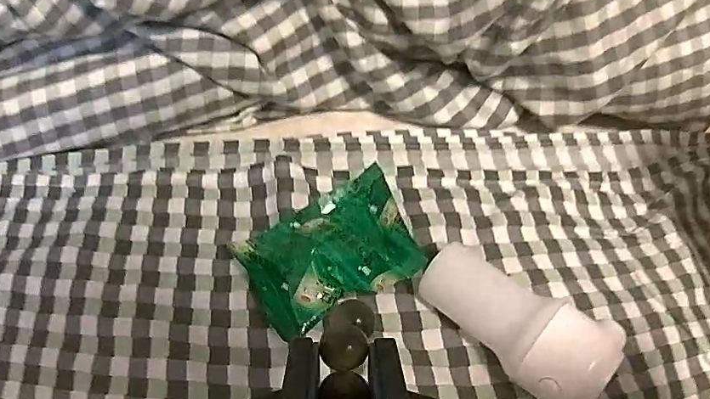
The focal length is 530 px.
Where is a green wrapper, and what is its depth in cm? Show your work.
Location: (347, 244)
Edge pixels: (255, 294), (400, 216)
Span in the image = √((400 - 255)² + (294 - 216)²) = 165 px
Physical span ≈ 7.6 cm
Depth = focal length × physical span / span in the image = 530 × 7.6 / 165 = 24.4 cm
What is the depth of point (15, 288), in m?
0.237
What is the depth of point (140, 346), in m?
0.224
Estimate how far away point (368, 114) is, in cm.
34.5
